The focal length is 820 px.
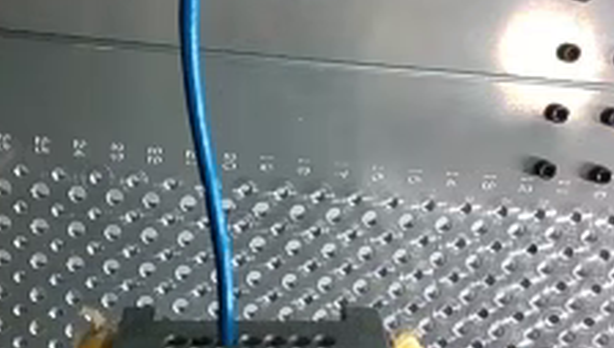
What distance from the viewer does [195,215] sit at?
44.5 centimetres

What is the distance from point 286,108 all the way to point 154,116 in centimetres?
6.9

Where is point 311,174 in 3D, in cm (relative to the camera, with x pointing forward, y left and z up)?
(44.5, -0.2, 0.0)

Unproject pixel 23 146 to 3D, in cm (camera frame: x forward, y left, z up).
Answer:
(42.8, 15.0, 1.5)

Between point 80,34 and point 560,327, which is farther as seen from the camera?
point 560,327

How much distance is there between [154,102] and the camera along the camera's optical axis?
0.430 metres

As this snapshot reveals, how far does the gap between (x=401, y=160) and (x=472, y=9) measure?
0.082 meters

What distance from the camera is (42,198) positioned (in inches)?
17.13

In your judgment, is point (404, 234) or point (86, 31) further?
point (404, 234)

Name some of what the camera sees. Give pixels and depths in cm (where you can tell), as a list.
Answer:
- perforated bench (612, 313): 47.8 cm
- blue cable (198, 108)

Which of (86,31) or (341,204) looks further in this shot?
(341,204)

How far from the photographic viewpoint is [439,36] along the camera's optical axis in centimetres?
43.5

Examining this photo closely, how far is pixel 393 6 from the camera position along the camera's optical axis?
0.429 metres

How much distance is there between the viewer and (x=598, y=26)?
441mm

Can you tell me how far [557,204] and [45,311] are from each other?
288 mm

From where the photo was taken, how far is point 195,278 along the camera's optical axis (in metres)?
0.452

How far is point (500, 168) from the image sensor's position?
0.453 metres

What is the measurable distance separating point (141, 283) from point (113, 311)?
0.075 feet
